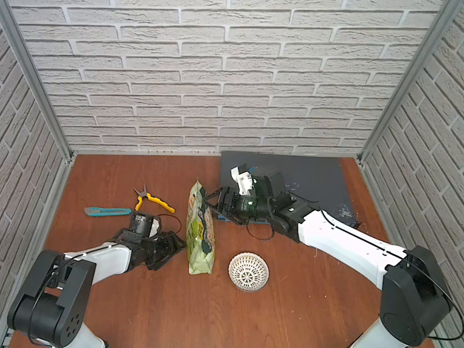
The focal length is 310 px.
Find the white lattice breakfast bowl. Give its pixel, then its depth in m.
(248, 271), 0.915 m
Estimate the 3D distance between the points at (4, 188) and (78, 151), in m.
0.43
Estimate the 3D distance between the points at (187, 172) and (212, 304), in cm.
49.7
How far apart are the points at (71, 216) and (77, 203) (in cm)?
5.5
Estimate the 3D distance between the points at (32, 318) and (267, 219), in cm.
45.7
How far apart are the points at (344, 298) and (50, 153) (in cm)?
109.1
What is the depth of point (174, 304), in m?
0.87
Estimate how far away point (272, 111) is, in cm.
112.1
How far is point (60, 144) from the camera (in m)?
1.20
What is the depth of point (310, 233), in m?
0.59
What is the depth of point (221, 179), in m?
1.11
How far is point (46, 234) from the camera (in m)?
1.02
